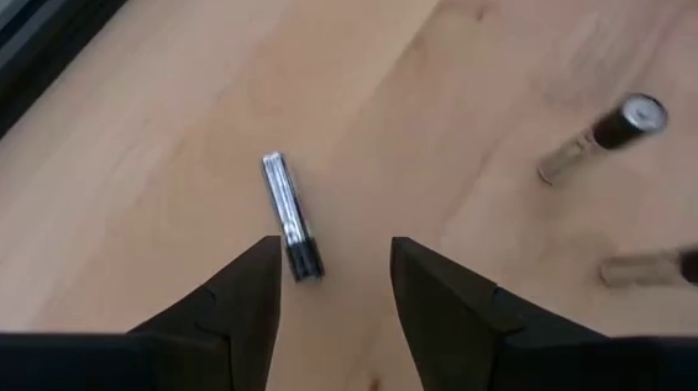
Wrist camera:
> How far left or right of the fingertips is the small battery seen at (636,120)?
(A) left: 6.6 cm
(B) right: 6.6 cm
B
